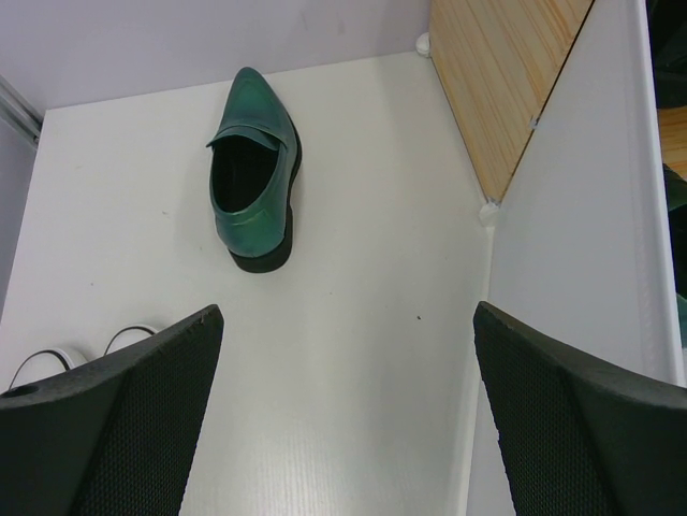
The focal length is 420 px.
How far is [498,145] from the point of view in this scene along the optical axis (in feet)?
1.482

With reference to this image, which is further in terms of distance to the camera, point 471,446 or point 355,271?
point 355,271

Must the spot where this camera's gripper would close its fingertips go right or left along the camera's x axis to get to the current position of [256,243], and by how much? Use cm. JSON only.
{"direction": "left", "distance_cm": 10.0}

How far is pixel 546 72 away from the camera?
1.088ft

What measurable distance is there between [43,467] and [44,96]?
737mm

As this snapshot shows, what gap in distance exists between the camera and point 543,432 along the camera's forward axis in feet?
0.311

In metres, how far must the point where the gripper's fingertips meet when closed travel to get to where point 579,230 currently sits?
0.177

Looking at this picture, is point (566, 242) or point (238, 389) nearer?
point (566, 242)

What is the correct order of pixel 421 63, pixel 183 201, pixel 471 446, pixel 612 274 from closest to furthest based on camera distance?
pixel 612 274 < pixel 471 446 < pixel 183 201 < pixel 421 63

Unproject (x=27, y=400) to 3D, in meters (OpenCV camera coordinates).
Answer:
(-0.053, 0.023, 0.068)

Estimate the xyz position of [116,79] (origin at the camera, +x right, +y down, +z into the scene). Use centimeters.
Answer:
(-34.3, -26.5, 61.0)

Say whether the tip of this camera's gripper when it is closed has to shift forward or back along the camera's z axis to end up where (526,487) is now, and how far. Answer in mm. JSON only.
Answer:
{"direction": "back", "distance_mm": 45}

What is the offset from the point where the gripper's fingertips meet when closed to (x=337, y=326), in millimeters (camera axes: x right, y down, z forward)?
(-12, 55, 322)

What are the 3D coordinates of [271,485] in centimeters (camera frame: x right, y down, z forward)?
(-7.7, 21.9, 40.6)

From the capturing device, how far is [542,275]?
0.306m

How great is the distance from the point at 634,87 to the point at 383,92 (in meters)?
0.444

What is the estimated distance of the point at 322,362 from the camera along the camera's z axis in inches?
17.89

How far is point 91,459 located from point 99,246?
0.535 meters

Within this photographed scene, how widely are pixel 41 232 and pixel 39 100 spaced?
22.5 centimetres

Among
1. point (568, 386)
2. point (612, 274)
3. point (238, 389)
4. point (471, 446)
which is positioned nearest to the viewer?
point (568, 386)

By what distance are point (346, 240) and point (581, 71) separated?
0.304 m

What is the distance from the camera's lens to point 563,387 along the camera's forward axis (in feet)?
0.280

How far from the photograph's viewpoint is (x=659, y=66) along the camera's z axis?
1.171 ft

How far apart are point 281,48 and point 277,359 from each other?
1.453 ft

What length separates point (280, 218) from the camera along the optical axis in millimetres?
472

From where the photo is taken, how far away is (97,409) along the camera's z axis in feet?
0.251

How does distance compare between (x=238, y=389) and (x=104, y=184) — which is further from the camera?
(x=104, y=184)
